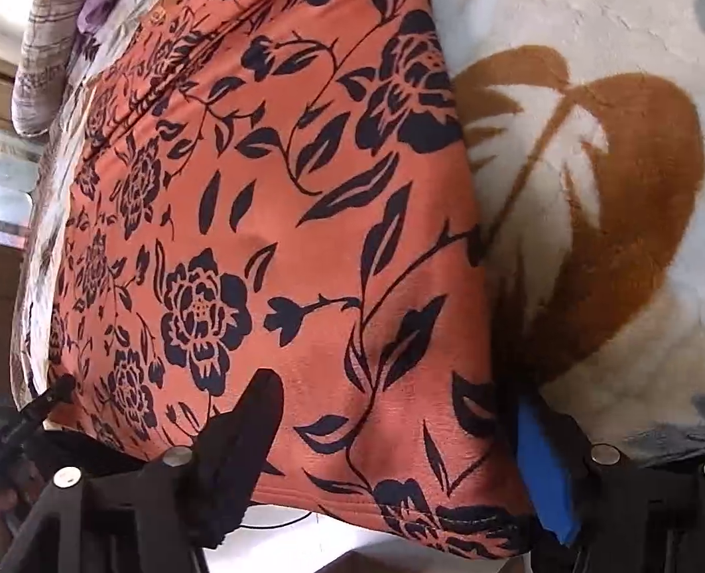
The direct distance between the surface at (367, 409) and the surface at (105, 346) works out to 24.7 cm.
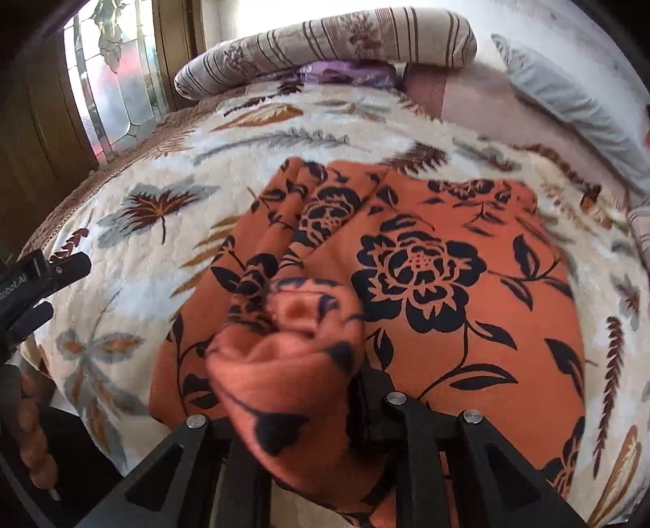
The direct distance between the surface at (434, 271) and the surface at (132, 317) works out to 21.2 cm.
